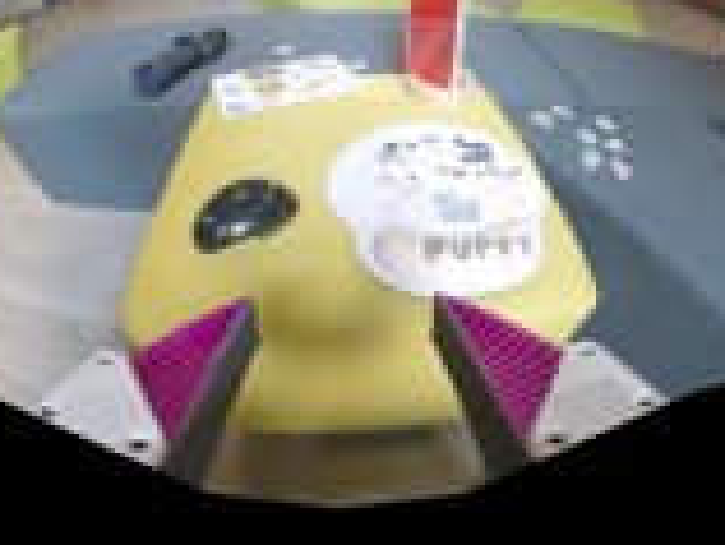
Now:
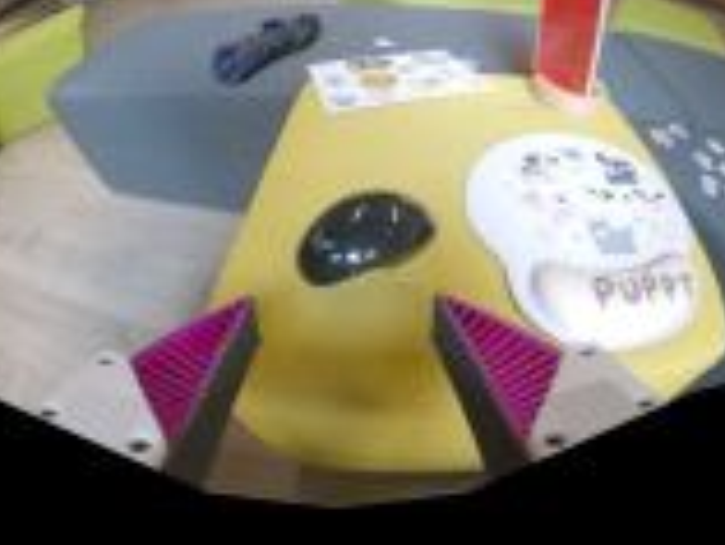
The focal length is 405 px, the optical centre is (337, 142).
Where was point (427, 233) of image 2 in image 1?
[292, 210]
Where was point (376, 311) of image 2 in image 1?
[250, 270]
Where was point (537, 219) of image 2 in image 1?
[387, 195]
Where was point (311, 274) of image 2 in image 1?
[202, 245]
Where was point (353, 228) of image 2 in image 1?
[232, 208]
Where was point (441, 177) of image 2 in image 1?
[310, 166]
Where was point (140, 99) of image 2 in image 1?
[73, 115]
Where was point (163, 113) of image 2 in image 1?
[94, 126]
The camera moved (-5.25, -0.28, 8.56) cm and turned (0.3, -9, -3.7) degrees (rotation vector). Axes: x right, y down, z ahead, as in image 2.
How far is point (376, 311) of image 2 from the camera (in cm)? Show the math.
Same point in image 1: (250, 270)
Lens distortion: too large to triangulate
Estimated depth ≈ 24.1 cm
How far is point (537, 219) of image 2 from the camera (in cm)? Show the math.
Same point in image 1: (387, 195)
Lens distortion: too large to triangulate
Estimated depth ≈ 28.6 cm
